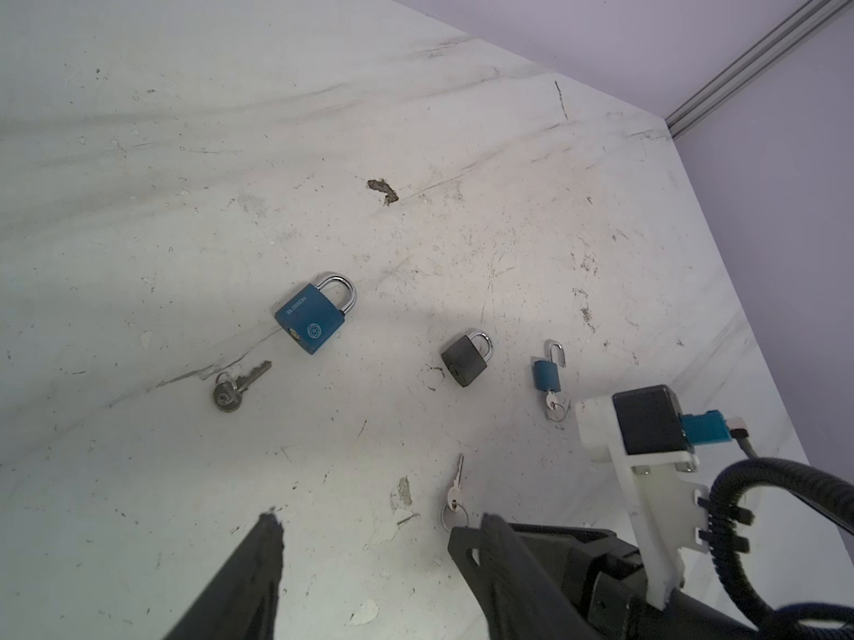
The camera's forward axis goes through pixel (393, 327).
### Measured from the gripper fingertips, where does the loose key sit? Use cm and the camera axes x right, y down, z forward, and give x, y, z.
(-9.7, -1.3, 14.5)

